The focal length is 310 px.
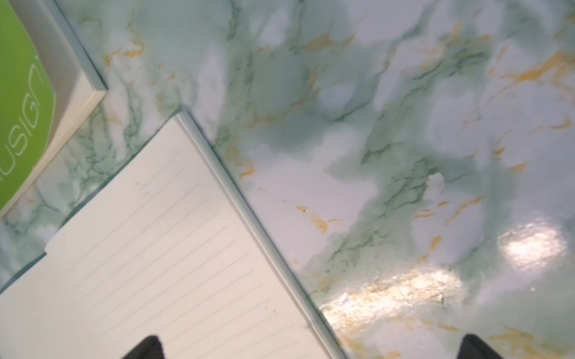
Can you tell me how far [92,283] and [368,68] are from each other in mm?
203

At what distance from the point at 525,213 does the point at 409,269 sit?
0.048 meters

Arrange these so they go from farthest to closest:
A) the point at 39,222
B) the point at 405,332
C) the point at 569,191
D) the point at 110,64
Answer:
1. the point at 39,222
2. the point at 110,64
3. the point at 405,332
4. the point at 569,191

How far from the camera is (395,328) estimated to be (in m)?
0.139

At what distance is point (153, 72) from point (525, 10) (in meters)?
0.156

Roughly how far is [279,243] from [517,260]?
0.327ft

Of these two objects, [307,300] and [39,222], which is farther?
[39,222]

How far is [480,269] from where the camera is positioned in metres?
0.123

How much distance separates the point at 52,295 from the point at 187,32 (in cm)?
19.4

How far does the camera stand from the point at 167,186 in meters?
0.163

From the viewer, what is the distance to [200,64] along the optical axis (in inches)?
5.70

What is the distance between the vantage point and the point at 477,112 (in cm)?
11.2

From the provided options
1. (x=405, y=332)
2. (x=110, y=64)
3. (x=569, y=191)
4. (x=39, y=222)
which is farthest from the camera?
(x=39, y=222)

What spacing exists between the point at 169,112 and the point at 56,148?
0.284 ft

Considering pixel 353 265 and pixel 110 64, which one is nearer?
pixel 353 265

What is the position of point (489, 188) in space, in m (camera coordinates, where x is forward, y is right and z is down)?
(0.116, 0.078, 0.003)

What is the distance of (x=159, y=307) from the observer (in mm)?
183

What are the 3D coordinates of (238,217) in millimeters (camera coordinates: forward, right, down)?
(153, -24, 18)

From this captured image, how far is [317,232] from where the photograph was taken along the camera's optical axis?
142 millimetres

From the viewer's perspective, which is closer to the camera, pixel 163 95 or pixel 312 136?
pixel 312 136

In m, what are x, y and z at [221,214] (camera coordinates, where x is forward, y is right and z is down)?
(0.156, -0.033, 0.017)

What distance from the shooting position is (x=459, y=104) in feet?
0.374

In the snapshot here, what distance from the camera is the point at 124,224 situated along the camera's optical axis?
0.586ft
